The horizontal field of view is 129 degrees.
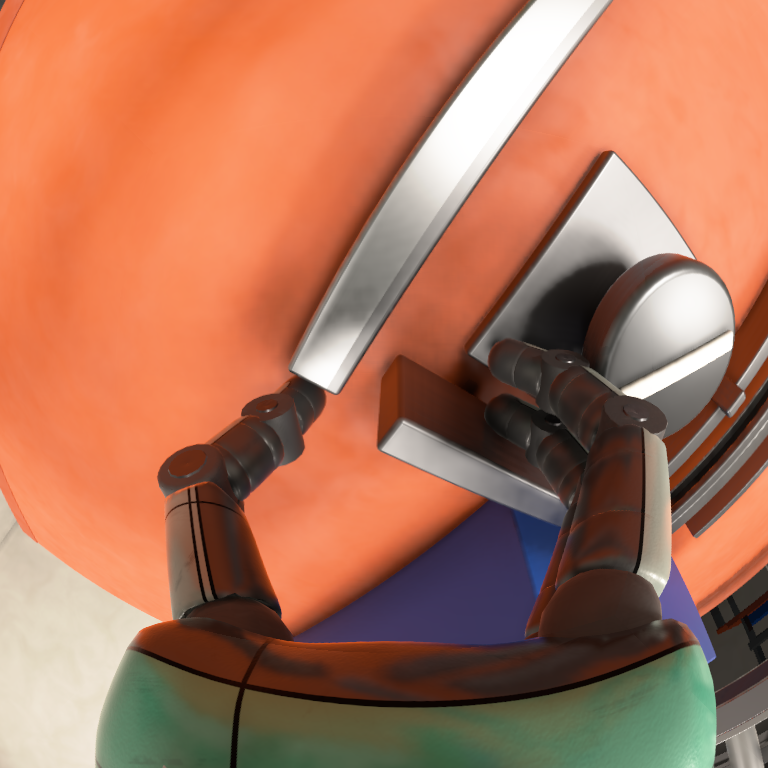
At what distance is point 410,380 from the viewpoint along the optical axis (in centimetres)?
11.9

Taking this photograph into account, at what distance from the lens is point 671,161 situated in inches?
3.34

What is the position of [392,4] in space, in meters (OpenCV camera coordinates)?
(0.003, -0.132, 0.066)

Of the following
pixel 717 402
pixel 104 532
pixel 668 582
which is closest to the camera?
pixel 717 402

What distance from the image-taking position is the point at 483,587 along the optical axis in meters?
0.142

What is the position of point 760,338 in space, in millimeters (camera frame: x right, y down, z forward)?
(202, -24, 101)

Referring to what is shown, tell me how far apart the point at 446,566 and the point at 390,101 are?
0.222 m

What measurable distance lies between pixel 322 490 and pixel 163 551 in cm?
19.5

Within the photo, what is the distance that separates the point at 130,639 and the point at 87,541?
11.448 ft

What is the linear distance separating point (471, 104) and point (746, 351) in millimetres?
187

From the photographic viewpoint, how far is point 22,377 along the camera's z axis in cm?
14.8

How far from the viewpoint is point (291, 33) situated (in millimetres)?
72

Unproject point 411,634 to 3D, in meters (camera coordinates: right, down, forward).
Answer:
(0.016, 0.148, 0.165)

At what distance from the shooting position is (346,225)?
111 mm

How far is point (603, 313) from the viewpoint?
3.38 inches

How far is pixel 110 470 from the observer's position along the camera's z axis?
0.184 meters

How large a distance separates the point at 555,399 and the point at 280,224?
108mm

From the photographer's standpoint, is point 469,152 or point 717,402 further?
point 717,402

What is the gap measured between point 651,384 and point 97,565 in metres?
0.559

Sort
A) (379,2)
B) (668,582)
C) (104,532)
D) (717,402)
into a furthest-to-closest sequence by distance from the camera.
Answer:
(104,532) → (668,582) → (717,402) → (379,2)

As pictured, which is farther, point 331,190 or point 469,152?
point 331,190

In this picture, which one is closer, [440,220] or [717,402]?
[440,220]

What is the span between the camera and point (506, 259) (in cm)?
11.5
